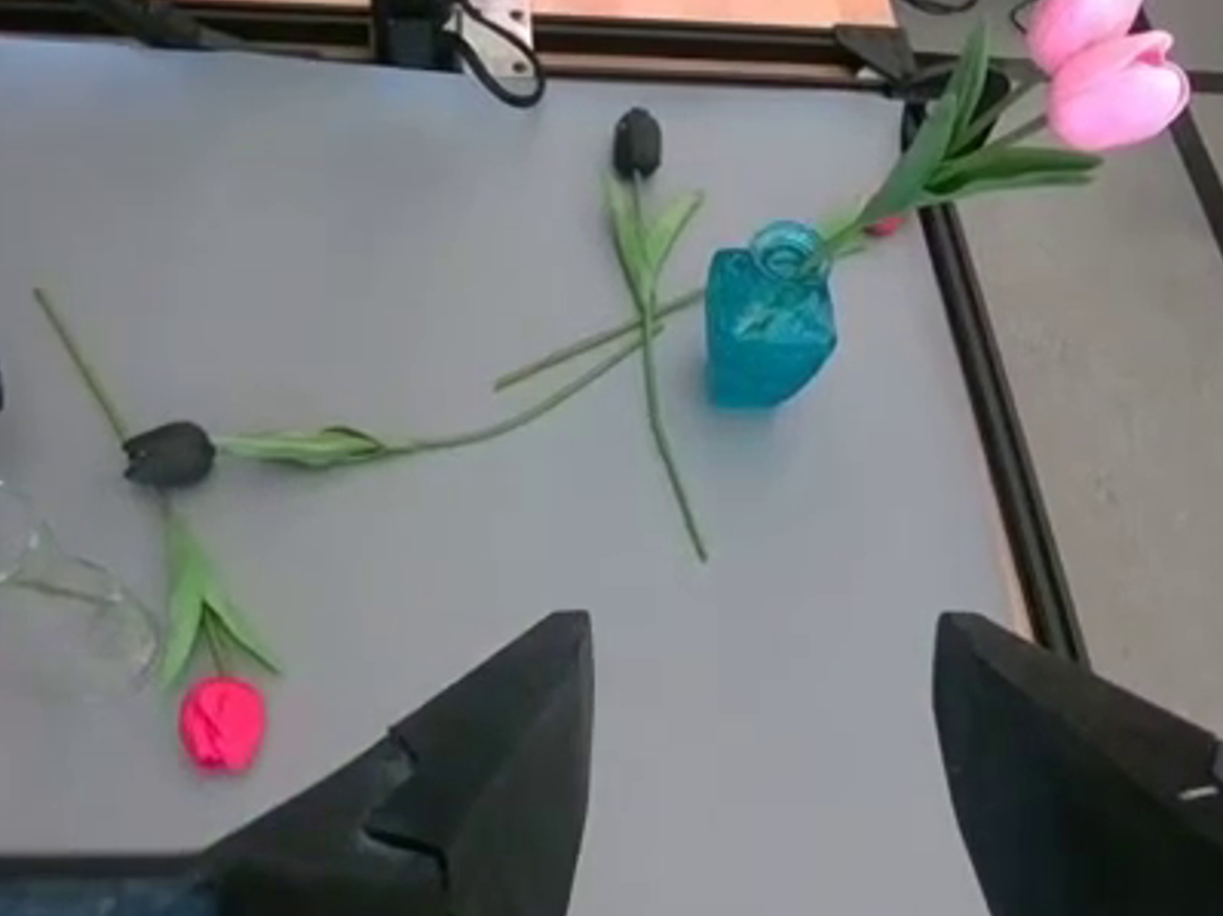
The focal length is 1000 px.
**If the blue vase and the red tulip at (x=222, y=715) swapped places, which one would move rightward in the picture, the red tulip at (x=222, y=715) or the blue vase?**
the red tulip

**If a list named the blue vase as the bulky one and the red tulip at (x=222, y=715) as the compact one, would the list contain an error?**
no

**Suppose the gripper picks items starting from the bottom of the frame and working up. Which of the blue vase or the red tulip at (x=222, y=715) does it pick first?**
the red tulip

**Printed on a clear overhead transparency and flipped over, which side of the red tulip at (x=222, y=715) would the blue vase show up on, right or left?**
left

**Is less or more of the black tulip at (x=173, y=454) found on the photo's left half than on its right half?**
more

